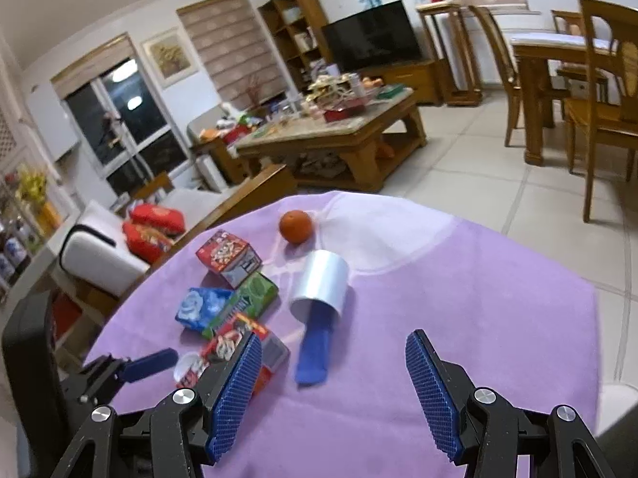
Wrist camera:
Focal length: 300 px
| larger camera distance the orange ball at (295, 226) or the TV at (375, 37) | The TV |
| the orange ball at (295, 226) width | 3.7 cm |
